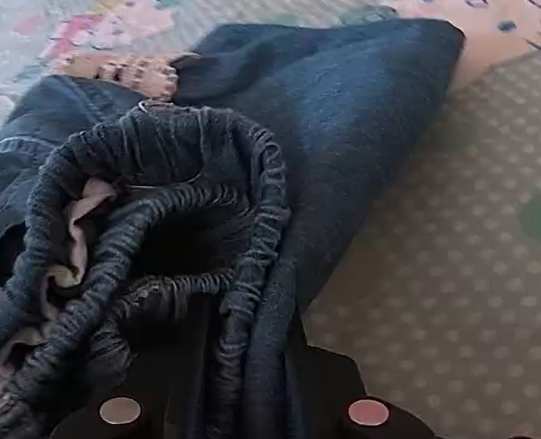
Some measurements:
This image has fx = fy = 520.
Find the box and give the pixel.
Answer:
No box in this image
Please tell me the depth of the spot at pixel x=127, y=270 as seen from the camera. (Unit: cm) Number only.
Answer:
11.7
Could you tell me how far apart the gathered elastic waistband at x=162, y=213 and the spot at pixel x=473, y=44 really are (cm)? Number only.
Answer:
14.0
